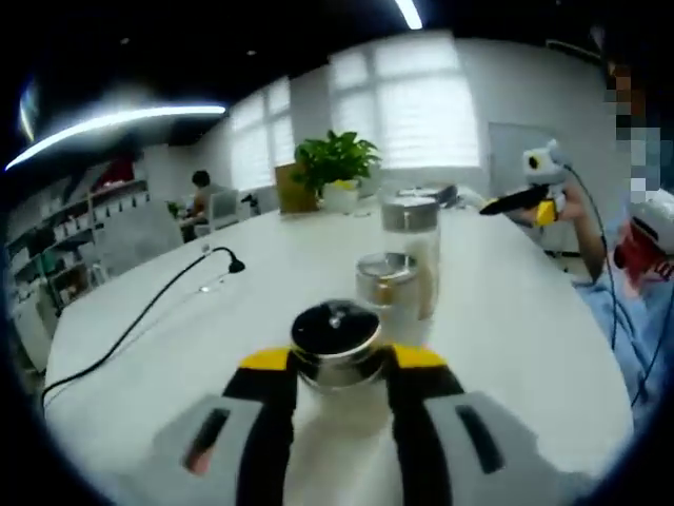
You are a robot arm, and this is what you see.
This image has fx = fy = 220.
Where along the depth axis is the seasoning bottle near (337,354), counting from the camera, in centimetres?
Close to 8.3 cm.
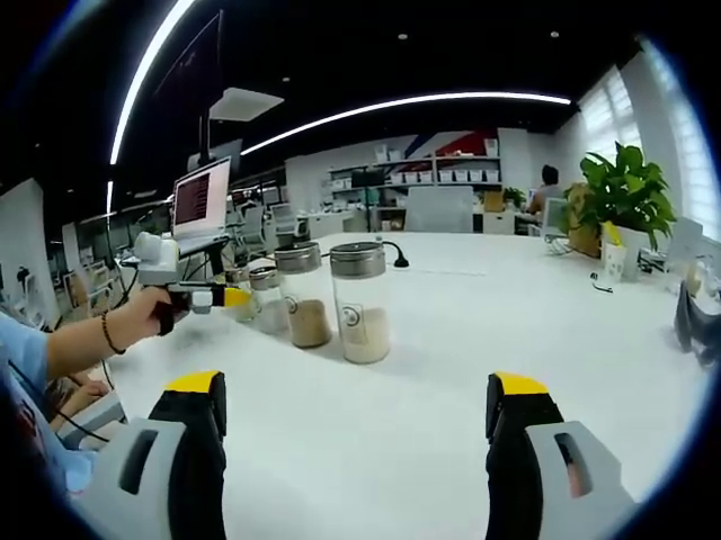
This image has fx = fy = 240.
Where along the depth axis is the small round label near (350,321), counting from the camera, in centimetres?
Close to 23.2 cm.
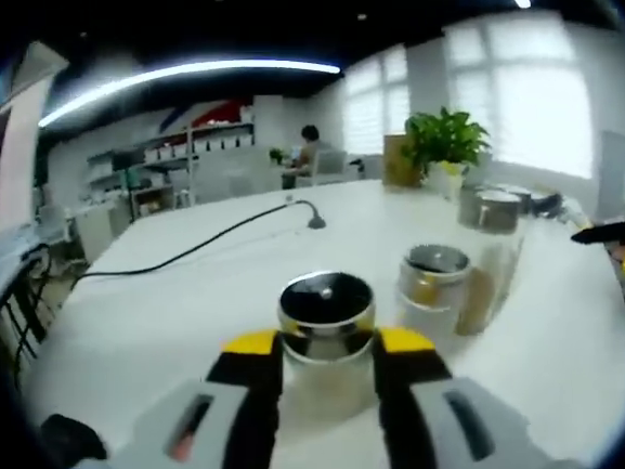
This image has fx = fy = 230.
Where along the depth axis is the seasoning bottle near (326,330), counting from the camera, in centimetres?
Close to 8.3 cm.
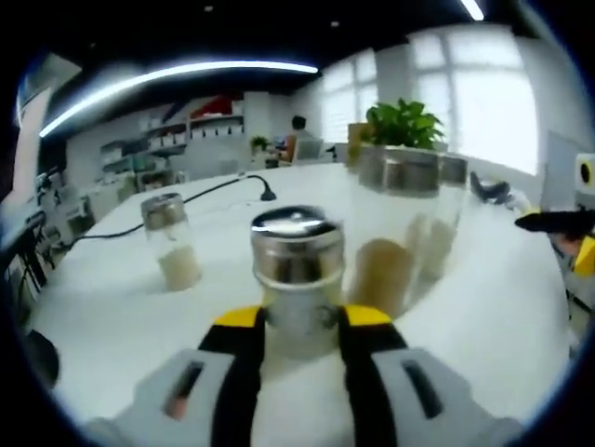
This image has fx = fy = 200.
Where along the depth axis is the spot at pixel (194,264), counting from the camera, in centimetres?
Close to 17.0 cm.
